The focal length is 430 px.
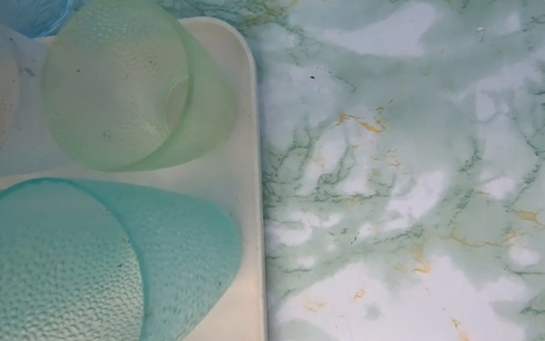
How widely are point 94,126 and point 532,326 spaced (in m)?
0.24

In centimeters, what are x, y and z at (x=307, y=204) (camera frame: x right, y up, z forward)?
(2.3, -1.8, 25.2)

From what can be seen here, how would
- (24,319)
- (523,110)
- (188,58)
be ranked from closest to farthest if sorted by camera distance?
(24,319) → (188,58) → (523,110)

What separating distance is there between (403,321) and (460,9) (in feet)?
0.55

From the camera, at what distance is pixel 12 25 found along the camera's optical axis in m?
0.28

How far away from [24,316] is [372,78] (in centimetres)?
19.2

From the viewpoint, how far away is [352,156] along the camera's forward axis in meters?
0.24

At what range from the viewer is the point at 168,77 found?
18.7 cm

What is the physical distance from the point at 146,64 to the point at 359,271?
0.497ft

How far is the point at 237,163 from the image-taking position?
26.2 cm

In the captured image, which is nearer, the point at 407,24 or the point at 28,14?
the point at 407,24

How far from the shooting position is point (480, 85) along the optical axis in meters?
0.23

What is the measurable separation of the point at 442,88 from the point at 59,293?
202mm

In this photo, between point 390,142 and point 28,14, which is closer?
point 390,142

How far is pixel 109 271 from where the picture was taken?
15.1 centimetres

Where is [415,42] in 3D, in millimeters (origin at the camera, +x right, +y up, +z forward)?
(84, 70, 237)

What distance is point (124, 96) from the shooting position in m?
0.19

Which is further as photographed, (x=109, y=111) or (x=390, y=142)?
(x=390, y=142)

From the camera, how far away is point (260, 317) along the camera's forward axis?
0.25m

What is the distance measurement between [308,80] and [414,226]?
0.10 meters

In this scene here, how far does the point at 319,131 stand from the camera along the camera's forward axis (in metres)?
0.25

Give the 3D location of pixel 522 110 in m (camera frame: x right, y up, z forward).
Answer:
(0.138, 0.031, 0.219)

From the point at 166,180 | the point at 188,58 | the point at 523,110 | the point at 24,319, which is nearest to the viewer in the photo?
the point at 24,319
